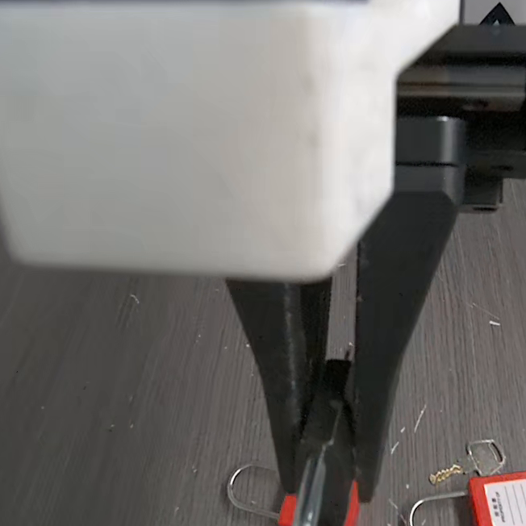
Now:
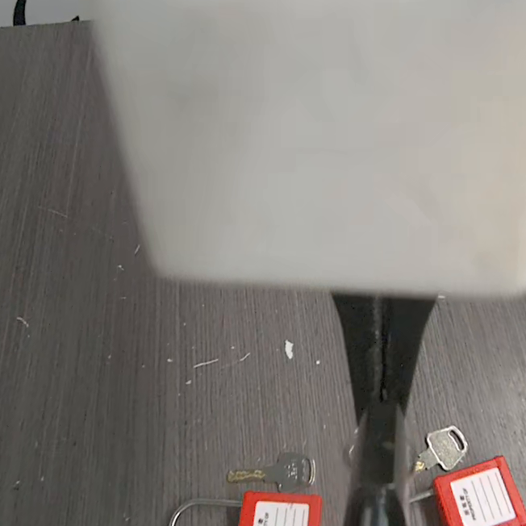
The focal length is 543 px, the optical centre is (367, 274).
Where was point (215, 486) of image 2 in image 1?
[270, 457]
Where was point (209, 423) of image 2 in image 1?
hidden
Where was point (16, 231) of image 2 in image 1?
hidden
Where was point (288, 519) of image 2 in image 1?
hidden
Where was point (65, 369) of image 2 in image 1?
[162, 340]
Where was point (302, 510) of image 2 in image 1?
hidden
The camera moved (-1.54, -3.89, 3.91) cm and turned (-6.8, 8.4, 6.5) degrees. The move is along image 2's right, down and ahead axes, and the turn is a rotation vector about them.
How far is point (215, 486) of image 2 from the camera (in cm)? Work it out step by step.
Same point in image 1: (270, 457)
Lens distortion: small, but non-square pixels can throw off triangulation
Depth by eye ≈ 33.1 cm
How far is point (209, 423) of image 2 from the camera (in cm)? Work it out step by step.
Same point in image 1: hidden, so can't triangulate
Depth by eye ≈ 35.1 cm
